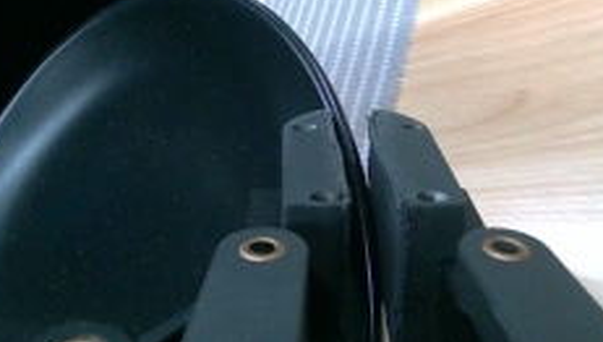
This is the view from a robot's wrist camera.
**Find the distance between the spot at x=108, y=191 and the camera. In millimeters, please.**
roughly 193 mm

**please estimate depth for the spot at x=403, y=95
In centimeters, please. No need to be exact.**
roughly 27 cm

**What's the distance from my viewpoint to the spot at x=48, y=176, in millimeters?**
roughly 209 mm

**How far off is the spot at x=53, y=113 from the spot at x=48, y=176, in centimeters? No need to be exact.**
roughly 2 cm

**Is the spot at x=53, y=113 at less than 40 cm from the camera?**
yep

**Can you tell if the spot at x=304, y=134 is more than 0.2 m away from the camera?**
nope

